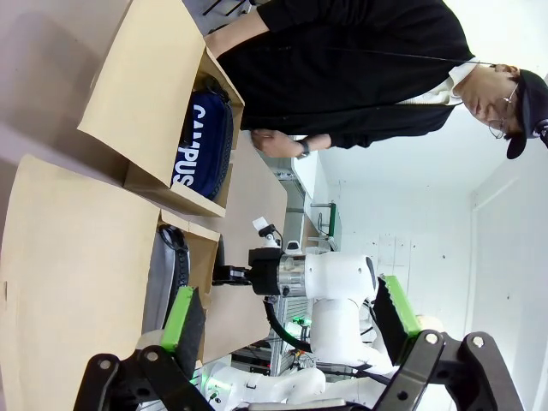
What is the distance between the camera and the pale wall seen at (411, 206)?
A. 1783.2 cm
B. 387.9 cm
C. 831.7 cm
B. 387.9 cm
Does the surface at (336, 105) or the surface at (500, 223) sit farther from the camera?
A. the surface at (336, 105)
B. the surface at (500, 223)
B. the surface at (500, 223)
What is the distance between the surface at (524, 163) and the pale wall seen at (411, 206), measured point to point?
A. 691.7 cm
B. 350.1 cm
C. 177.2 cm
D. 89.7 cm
C. 177.2 cm
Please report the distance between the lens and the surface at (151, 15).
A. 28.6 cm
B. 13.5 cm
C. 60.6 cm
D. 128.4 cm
A. 28.6 cm
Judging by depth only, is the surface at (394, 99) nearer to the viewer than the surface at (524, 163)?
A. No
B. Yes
B. Yes
